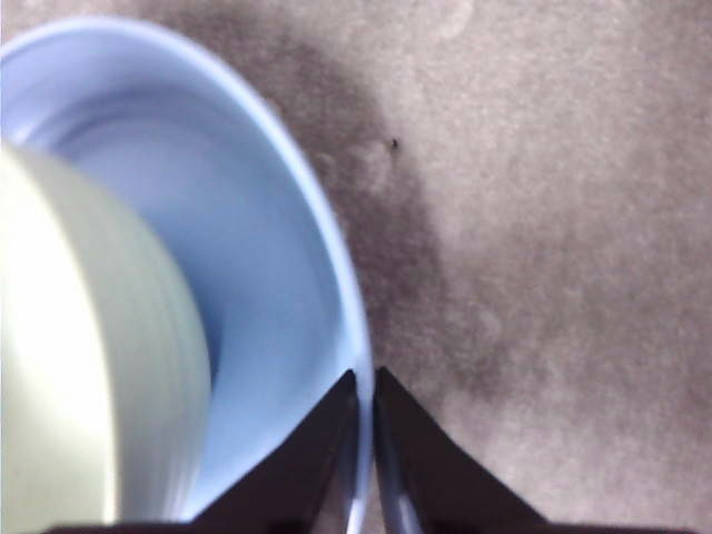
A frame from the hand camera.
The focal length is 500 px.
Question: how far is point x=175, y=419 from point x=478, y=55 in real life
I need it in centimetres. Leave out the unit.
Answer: 11.2

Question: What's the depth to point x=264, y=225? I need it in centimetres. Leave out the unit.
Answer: 14.3

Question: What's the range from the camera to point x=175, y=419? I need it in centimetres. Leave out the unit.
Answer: 11.2

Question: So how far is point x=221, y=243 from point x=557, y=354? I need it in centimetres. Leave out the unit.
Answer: 9.8

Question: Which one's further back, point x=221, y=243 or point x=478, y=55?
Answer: point x=221, y=243

